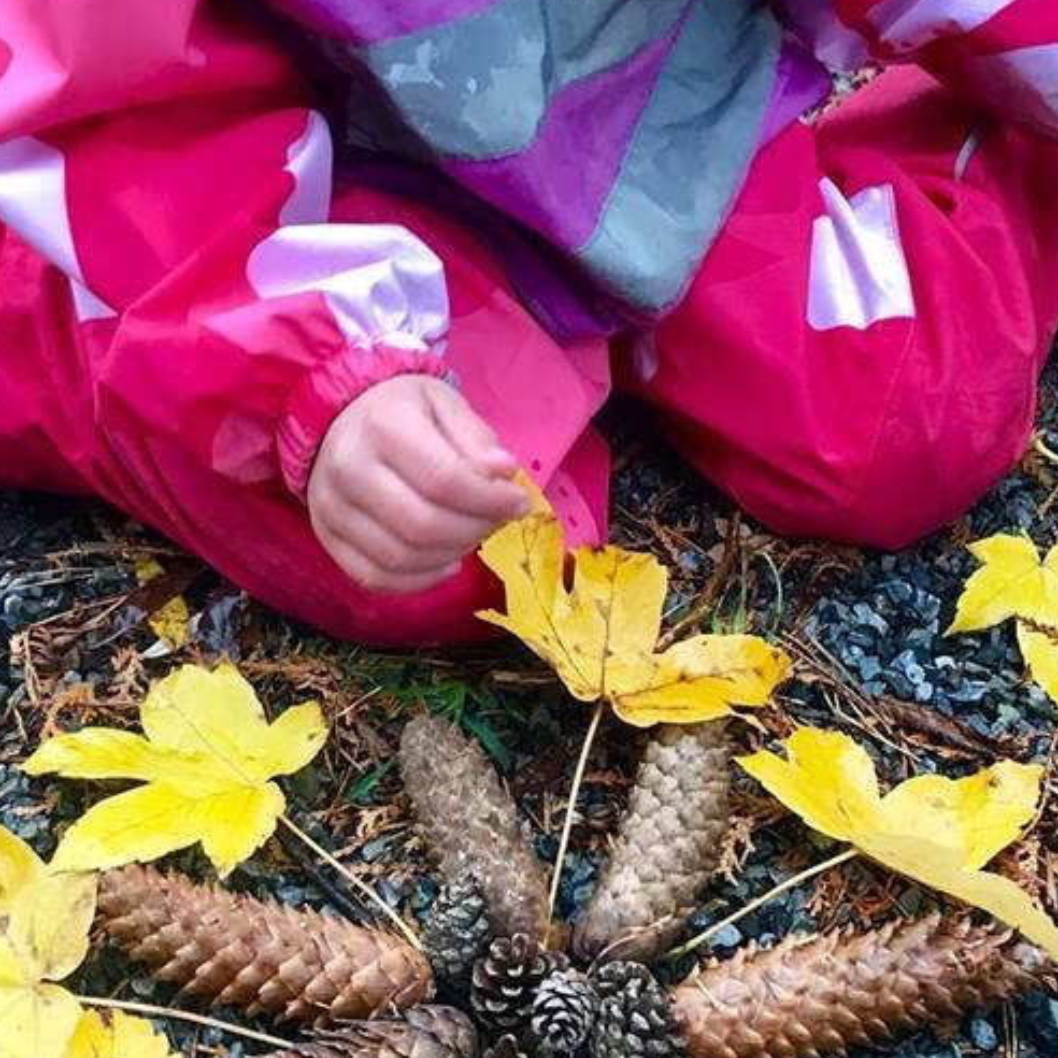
What's the length of the vector from the leaf stem at (x=570, y=818) to the elastic sleeve cuff at (x=338, y=396)? [centimeters] Round it.
Answer:
15 centimeters.
From this vantage point, how far off is the leaf stem at (x=570, y=818)? [centimeters] Round it.
Answer:
88 centimeters.
The point at (x=560, y=267) and the pink trouser leg at (x=248, y=530): distance? [centimeters] Round it.
Answer:
17 centimeters.
Report the depth value at the pink trouser leg at (x=248, y=530). [centimeters] Round it.
Answer:
95 centimeters.
Is the point at (x=560, y=267) located more distant from the camera compared to the elastic sleeve cuff at (x=338, y=396)? (yes/no)
Answer:
Yes.
Depth to the point at (x=7, y=108), please. [centimeters] Round it.
Answer:
90 centimeters.
